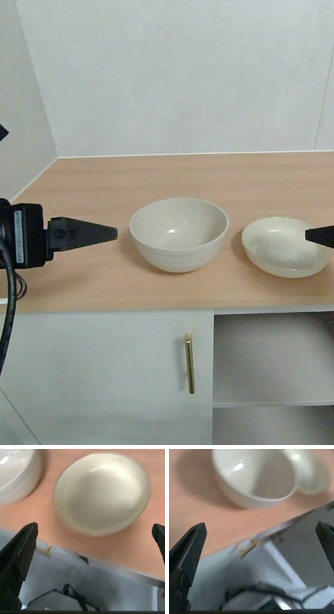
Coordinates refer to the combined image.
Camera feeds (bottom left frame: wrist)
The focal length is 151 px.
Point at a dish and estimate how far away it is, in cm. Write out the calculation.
Position in the image: (102, 492)
Endpoints: (68, 526), (134, 460)
Size in pixels = √((134 − 68)² + (526 − 460)²) = 93 px
Actual size ≈ 14.9 cm
Distance from the camera = focal length × actual size / size in pixels = 151 × 14.9 / 93 = 24.2 cm
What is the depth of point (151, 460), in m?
0.27
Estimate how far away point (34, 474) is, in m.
0.24
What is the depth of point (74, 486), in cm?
26.4
